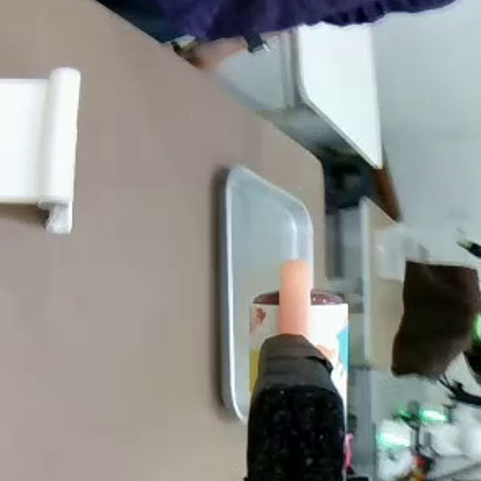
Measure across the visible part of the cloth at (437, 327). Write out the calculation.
Actual span ≈ 14.4 cm
Endpoints: (429, 377), (447, 267)
Apparent span = √((447 − 429)² + (377 − 267)²) = 111 px
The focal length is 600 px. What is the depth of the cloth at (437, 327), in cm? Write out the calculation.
Distance from the camera = focal length × actual span / apparent span = 600 × 14.4 / 111 = 77.8 cm
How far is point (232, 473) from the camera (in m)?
0.816
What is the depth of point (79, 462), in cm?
56.1
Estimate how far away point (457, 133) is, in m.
3.516
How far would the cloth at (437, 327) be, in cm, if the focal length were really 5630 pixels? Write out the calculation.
Distance from the camera = focal length × actual span / apparent span = 5630 × 14.4 / 111 = 730.4 cm
